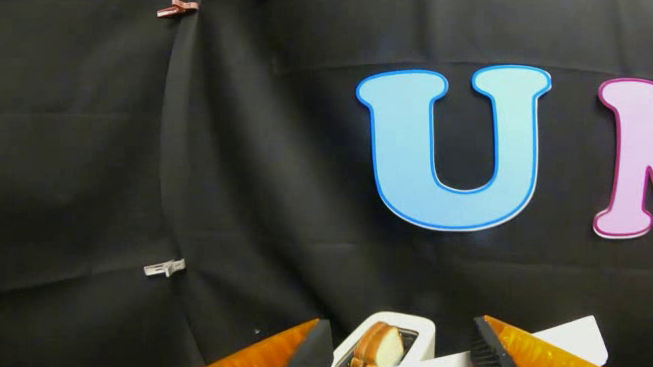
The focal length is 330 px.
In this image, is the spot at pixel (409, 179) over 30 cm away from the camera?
Yes

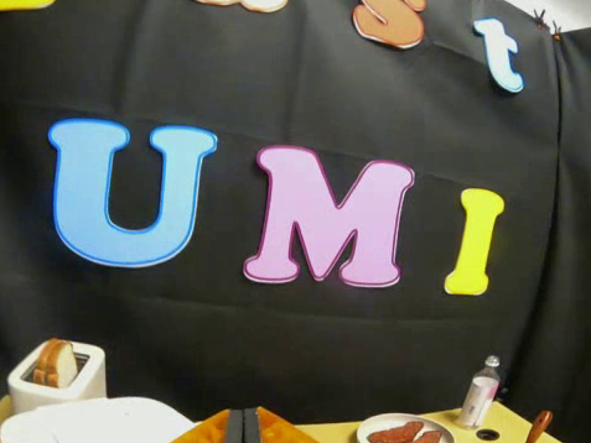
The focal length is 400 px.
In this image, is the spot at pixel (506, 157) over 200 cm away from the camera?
No

